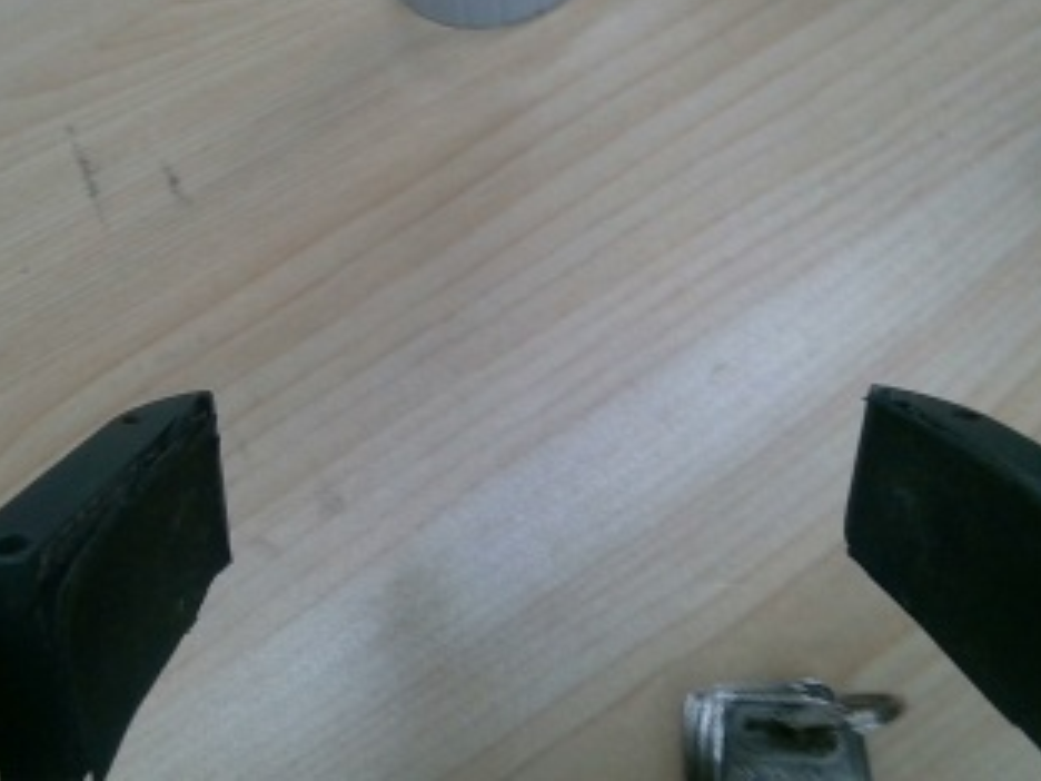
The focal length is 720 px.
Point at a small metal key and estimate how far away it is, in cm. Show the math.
Position in the image: (769, 735)
Endpoints: (682, 729), (872, 729)
Span in the image = 872 - 682 = 190 px
Real span ~ 3.2 cm
Depth = focal length * real span / span in the image = 720 * 3.2 / 190 = 12.1 cm
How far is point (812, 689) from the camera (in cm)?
12.2
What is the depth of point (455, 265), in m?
0.169
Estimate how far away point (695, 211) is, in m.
0.165
